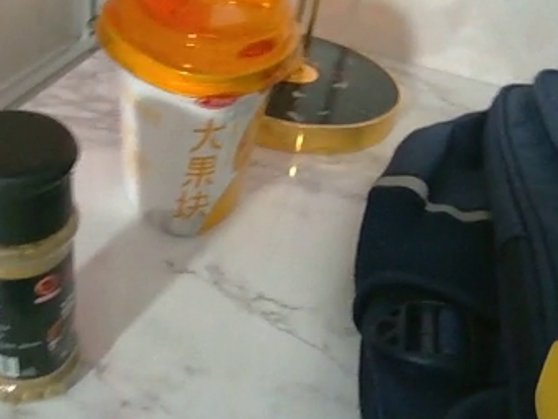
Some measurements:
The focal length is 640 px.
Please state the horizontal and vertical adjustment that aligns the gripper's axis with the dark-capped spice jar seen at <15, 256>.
6.2 cm to the left, 4.6 cm down

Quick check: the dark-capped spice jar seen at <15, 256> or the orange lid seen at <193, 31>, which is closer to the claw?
dark-capped spice jar

